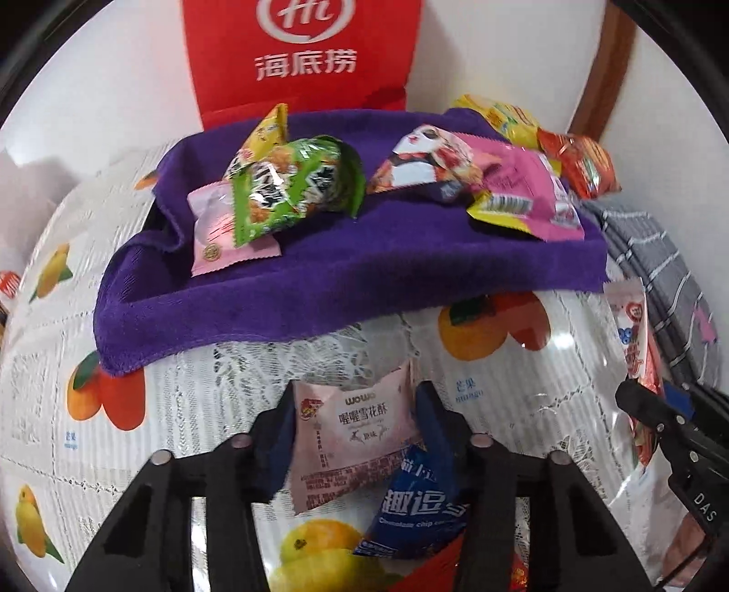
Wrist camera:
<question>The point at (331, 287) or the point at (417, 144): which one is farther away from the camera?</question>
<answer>The point at (417, 144)</answer>
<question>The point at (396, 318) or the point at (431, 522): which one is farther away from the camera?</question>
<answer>The point at (396, 318)</answer>
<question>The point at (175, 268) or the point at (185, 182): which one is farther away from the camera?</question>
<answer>The point at (185, 182)</answer>
